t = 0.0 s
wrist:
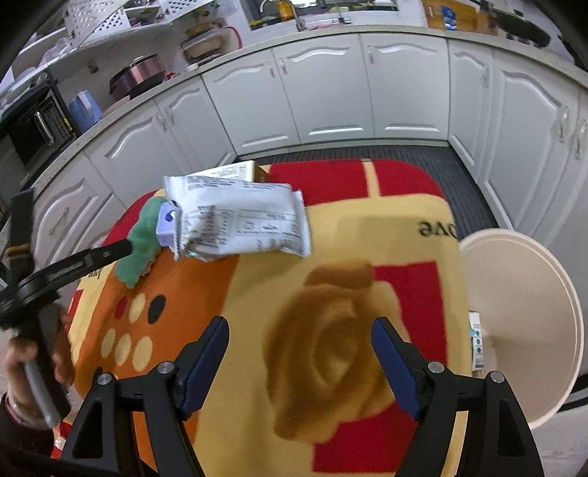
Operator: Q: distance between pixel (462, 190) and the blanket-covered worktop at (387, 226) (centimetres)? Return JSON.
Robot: {"estimate_cm": 99.6}
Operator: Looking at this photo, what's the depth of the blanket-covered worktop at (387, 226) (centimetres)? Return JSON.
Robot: {"estimate_cm": 20.1}
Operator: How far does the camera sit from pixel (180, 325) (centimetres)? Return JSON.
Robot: {"estimate_cm": 18.8}
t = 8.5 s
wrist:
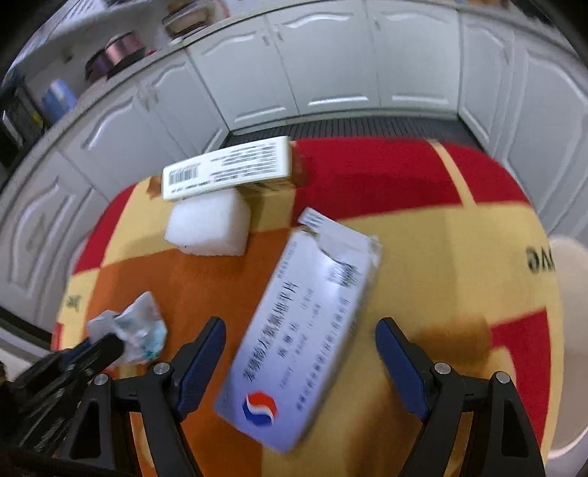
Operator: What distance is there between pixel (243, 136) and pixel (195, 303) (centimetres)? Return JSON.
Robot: {"estimate_cm": 138.9}
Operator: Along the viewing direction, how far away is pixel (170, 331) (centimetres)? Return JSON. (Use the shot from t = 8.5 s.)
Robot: {"estimate_cm": 14.3}
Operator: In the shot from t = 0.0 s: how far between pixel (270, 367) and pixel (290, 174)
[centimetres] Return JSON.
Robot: {"estimate_cm": 23.3}
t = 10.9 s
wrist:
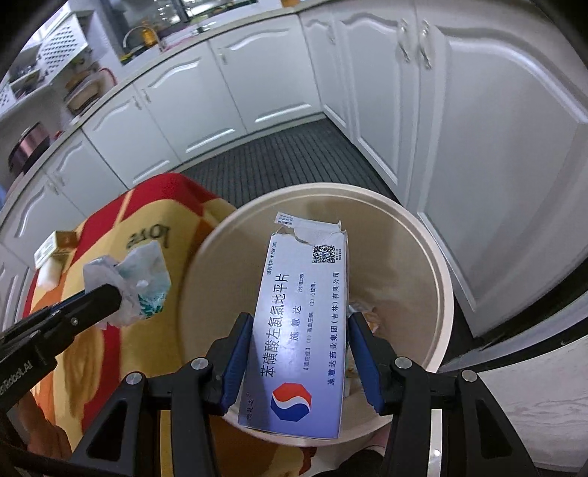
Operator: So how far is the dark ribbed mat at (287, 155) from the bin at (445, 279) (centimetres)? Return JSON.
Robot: {"estimate_cm": 107.2}
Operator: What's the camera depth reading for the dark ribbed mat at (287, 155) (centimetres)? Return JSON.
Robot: {"estimate_cm": 112.5}
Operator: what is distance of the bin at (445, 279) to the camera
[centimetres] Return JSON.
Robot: {"estimate_cm": 16.7}
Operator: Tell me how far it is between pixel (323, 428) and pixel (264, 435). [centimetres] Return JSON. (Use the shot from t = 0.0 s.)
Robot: {"estimate_cm": 4.1}
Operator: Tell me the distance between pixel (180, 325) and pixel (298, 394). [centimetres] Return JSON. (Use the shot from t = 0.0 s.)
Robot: {"estimate_cm": 12.7}
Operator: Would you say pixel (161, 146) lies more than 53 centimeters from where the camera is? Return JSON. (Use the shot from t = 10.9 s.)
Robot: {"estimate": true}
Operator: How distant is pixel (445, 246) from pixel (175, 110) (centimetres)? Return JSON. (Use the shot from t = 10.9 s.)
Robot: {"estimate_cm": 138.8}
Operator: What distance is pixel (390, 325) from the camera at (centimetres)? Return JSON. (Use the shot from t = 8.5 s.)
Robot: {"estimate_cm": 9.5}
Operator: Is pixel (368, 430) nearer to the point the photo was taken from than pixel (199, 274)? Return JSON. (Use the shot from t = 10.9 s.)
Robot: {"estimate": true}
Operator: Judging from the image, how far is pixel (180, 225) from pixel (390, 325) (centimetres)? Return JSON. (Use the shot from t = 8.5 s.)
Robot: {"estimate_cm": 14.8}
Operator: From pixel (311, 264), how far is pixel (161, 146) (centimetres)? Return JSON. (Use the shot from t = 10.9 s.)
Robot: {"estimate_cm": 145.2}
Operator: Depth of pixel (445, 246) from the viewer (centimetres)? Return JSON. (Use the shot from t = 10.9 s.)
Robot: {"estimate_cm": 51.2}
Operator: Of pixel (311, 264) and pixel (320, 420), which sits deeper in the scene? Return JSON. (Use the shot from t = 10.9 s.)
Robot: {"estimate": "pixel (311, 264)"}
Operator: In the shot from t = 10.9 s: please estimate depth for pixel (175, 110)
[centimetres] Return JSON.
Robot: {"estimate_cm": 103.5}
